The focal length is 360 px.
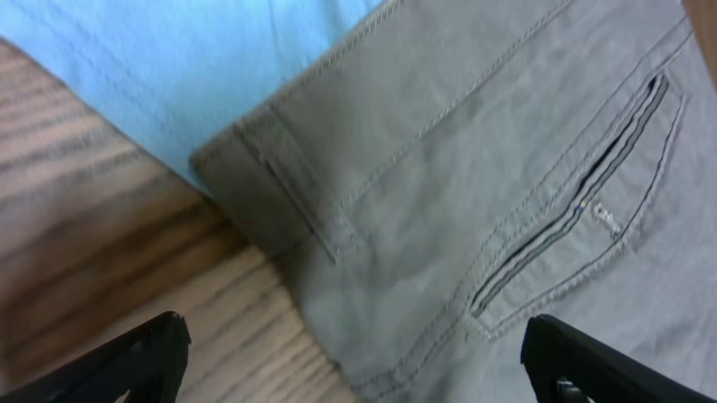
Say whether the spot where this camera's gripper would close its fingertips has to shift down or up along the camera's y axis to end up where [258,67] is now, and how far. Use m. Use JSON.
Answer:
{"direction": "up", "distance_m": 0.082}

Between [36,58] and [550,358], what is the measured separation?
0.507 feet

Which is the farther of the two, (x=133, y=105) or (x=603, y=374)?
(x=133, y=105)

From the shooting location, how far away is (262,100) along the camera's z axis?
5.06 inches

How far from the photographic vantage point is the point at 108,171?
0.11 meters

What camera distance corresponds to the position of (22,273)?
0.325ft

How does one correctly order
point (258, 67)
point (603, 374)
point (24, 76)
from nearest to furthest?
1. point (603, 374)
2. point (24, 76)
3. point (258, 67)

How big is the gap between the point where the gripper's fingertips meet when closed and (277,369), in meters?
0.06

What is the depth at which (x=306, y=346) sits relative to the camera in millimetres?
140

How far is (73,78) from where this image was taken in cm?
10.4

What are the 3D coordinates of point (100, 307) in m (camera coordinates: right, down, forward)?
(-0.076, 0.032, 0.107)

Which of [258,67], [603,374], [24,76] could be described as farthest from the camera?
[258,67]

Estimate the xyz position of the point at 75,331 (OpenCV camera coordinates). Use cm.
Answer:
(-8.1, 3.8, 10.4)

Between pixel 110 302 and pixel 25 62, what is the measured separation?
0.07 m

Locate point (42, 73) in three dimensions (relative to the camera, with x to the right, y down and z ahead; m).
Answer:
(-0.088, -0.036, 0.101)

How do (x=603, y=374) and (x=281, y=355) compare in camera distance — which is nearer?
(x=603, y=374)

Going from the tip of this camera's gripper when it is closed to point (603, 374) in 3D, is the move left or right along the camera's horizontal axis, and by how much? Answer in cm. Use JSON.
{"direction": "right", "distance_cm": 4.6}

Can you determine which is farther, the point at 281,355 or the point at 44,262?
the point at 281,355

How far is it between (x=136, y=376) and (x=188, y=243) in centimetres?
5.2

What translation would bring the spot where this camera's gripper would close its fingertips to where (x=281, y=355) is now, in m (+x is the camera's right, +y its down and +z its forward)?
(-0.027, 0.023, 0.040)

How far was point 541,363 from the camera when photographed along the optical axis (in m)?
0.09

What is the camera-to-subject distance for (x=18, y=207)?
9.9 cm

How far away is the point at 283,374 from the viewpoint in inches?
5.31

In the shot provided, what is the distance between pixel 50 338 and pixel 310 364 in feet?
0.27

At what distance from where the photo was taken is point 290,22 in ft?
0.44

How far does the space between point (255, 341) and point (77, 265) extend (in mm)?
61

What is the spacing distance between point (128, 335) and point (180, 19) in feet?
0.31
